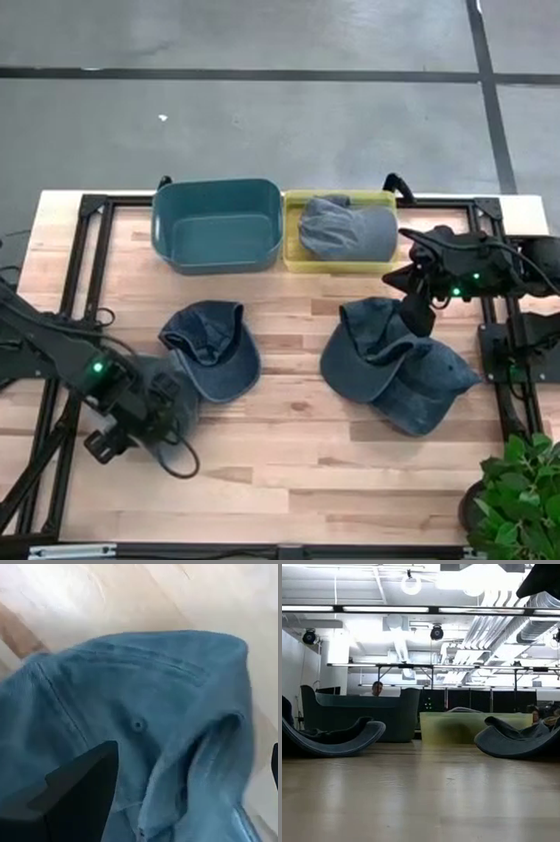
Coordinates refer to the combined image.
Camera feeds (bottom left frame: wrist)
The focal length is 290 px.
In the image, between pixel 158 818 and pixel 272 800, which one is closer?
pixel 158 818

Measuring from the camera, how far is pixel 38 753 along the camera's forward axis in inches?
6.51

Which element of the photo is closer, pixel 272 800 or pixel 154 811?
pixel 154 811

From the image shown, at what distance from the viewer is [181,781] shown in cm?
15.9

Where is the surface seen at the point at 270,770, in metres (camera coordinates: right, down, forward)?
(0.086, 0.044, 0.180)

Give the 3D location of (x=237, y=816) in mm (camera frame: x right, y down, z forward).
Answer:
(62, 72, 175)

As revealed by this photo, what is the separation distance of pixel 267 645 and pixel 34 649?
0.463 ft

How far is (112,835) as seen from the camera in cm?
17.2

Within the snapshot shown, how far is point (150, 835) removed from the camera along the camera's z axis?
0.162m

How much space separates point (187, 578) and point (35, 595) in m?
0.089

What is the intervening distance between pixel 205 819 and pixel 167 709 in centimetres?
6.7

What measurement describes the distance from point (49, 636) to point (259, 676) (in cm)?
12.9

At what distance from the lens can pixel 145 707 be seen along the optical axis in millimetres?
169

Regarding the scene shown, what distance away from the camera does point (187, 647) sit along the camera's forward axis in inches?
6.55

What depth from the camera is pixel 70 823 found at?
68mm

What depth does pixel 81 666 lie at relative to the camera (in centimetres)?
16.4
